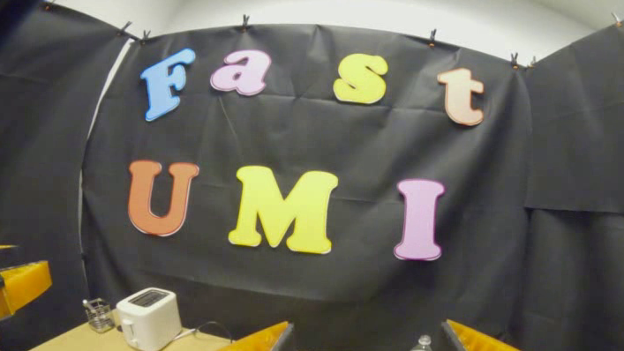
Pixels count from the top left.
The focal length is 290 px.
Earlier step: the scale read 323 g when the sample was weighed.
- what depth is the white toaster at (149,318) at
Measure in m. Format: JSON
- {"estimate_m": 0.613}
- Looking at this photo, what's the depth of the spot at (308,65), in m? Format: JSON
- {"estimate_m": 1.095}
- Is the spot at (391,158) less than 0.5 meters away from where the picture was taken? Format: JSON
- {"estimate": false}
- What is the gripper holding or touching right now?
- Nothing.
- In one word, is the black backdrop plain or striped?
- Plain
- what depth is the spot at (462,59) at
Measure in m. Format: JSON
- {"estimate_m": 1.032}
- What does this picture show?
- A black cloth backdrop with large colourful letters on it hangs behind a table with a white toaster, and yellow-orange gripper parts show at the edges.
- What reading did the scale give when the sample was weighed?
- The scale read 323 g.
